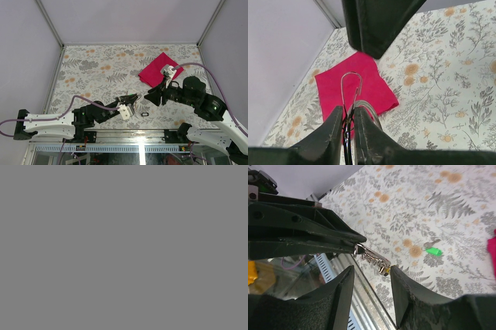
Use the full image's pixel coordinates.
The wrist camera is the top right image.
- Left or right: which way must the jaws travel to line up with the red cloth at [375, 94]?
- Right for the red cloth at [375, 94].
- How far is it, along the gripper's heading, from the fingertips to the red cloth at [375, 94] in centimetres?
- Estimated 25.5 cm.
